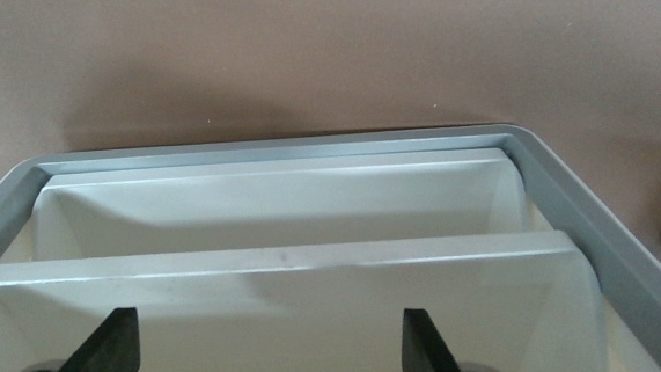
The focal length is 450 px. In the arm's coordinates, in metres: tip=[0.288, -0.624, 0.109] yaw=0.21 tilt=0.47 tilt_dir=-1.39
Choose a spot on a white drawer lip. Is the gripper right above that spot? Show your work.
White drawer lip: pixel (271, 263)
Where the gripper would land: (273, 286)
Offset right in the picture ≈ -0.001 m
Offset up in the picture ≈ 0.010 m
Picture right, in the arm's axes = (cos(yaw), sin(yaw)) = (cos(0.21), sin(0.21)) = (0.978, 0.208)
Picture up, in the arm's axes = (-sin(yaw), cos(yaw)) = (-0.208, 0.978)
Move = offset right × picture right + offset up × picture up = -0.001 × (0.978, 0.208) + 0.010 × (-0.208, 0.978) = (-0.003, 0.010) m
Target = tip + move = (0.288, -0.624) + (-0.003, 0.010) = (0.285, -0.614) m
Distance to move = √((-0.003)² + 0.010²) = 0.010 m
Lined up (within 0.02 m)? 0.010 < 0.02, so yes
